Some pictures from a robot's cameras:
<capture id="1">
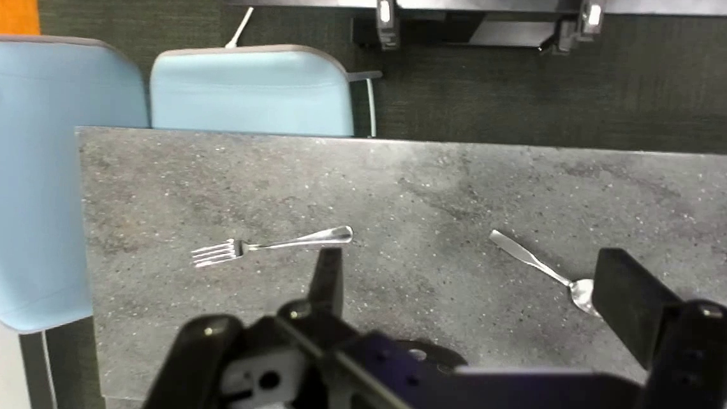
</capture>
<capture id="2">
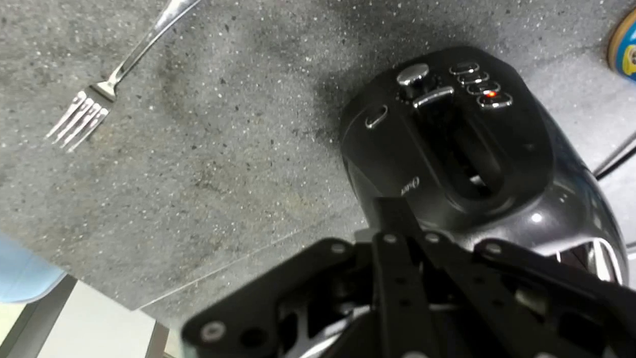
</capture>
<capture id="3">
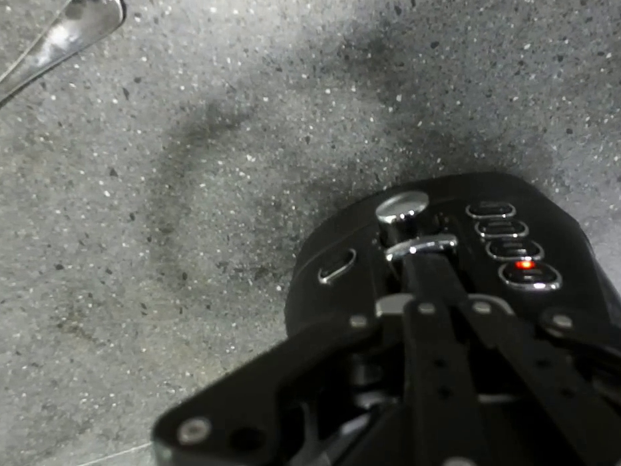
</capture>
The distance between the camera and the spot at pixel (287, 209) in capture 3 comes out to 0.273 m.
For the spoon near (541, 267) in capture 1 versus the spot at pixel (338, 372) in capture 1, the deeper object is the spoon near (541, 267) in capture 1.
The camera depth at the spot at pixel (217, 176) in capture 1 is 0.573 m.
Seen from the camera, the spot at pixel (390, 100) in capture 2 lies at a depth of 0.286 m.
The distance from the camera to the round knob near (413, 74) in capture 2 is 0.274 m.
